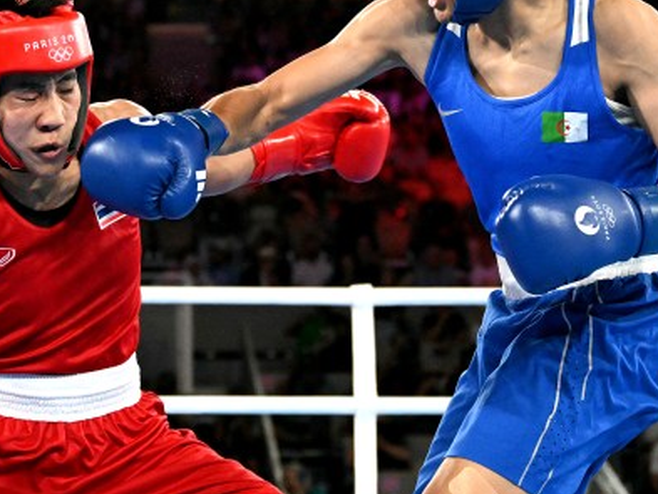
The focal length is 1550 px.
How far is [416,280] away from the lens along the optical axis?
9.80 metres

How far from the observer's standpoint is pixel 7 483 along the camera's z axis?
101 inches

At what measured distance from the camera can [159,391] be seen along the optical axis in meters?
7.63

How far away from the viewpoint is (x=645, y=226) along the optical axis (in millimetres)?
2320

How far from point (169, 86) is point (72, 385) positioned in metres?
0.63

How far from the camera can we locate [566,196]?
89.2 inches

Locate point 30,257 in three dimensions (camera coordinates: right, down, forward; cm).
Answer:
(-50, 2, 260)

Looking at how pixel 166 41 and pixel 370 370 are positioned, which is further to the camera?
pixel 166 41

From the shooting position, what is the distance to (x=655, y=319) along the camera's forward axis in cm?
266

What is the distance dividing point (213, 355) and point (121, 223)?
6.40 meters

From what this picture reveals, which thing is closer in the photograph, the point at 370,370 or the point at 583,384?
the point at 583,384

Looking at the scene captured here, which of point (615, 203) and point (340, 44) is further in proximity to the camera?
point (340, 44)

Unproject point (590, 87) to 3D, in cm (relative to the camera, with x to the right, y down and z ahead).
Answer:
(44, -27, 261)

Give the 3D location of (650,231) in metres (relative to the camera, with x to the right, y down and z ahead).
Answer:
(0.48, -0.02, 2.32)

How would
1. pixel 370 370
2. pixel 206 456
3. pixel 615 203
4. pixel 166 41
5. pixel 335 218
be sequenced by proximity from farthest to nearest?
pixel 166 41 > pixel 335 218 > pixel 370 370 > pixel 206 456 > pixel 615 203

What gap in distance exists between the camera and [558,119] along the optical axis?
8.59 feet

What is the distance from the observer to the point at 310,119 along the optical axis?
122 inches

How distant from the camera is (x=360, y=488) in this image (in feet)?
10.6

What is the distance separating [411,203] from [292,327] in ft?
7.38

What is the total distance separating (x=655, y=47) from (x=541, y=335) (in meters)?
0.52

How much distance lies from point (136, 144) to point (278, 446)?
18.3ft

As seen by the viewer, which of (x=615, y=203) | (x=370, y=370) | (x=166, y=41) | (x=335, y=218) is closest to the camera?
(x=615, y=203)

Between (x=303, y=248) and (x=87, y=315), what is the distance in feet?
23.3
